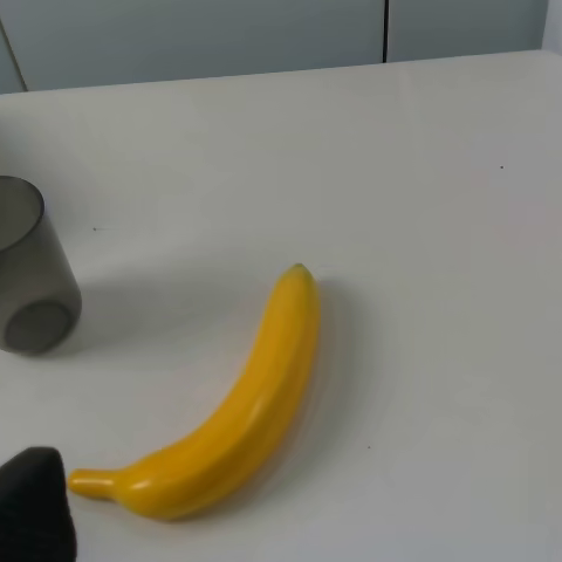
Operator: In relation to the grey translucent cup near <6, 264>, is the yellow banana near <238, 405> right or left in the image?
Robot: Right.
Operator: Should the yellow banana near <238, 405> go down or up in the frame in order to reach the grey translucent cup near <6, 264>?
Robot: Up.
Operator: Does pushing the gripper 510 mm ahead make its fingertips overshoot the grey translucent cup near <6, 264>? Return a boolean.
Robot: True
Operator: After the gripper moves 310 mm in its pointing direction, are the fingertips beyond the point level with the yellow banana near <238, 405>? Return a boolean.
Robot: True
